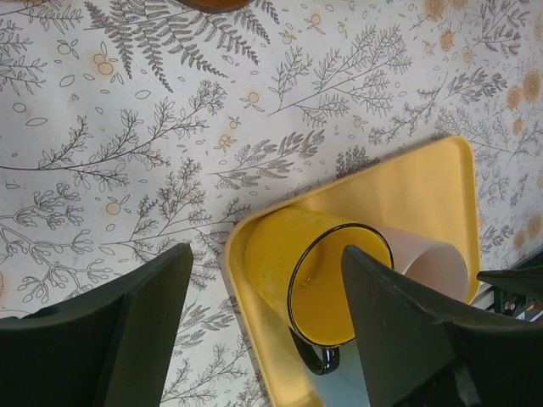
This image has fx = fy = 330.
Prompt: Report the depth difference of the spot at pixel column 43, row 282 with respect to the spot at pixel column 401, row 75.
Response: -10.6 cm

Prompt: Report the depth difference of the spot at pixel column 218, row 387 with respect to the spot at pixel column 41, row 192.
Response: 8.1 cm

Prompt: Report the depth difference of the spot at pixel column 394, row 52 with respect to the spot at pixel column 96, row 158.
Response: 9.6 cm

